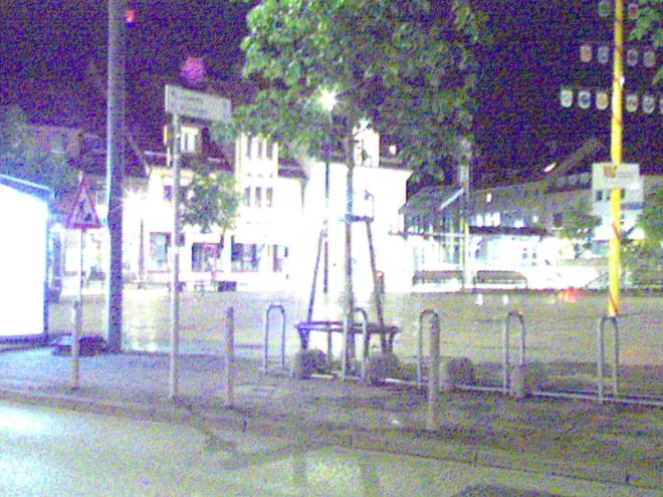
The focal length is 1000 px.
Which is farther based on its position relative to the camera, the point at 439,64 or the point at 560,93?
the point at 560,93

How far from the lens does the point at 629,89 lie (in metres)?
25.2

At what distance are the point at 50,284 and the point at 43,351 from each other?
1199 millimetres

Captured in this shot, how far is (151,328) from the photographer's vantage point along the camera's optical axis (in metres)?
19.6

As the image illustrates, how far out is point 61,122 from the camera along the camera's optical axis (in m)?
49.7

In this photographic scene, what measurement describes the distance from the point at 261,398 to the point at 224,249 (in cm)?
5573

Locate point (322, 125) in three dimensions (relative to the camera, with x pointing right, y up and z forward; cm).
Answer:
(-13, 141, 1199)

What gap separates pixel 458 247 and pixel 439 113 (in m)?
37.8

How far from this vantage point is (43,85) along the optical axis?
52.4m

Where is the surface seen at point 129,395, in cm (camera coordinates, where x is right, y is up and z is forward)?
(-201, -142, 979)

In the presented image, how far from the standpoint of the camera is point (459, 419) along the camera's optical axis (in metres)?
8.89

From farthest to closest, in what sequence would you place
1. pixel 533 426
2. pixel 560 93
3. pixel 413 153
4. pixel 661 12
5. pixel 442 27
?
pixel 560 93, pixel 413 153, pixel 442 27, pixel 661 12, pixel 533 426

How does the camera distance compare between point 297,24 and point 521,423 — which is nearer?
point 521,423

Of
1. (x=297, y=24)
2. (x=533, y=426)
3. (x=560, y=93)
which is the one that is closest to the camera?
(x=533, y=426)

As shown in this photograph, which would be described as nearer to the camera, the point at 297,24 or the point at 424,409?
the point at 424,409

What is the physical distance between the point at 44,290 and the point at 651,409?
8.73 m

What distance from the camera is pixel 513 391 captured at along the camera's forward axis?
1026cm

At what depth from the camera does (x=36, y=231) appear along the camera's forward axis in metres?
14.5

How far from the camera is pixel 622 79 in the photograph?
2480cm

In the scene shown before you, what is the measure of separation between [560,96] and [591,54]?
4.48 ft

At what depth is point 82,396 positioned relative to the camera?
391 inches

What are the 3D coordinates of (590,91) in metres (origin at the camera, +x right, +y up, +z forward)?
(5.72, 3.47, 24.48)

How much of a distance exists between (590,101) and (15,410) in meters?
18.1
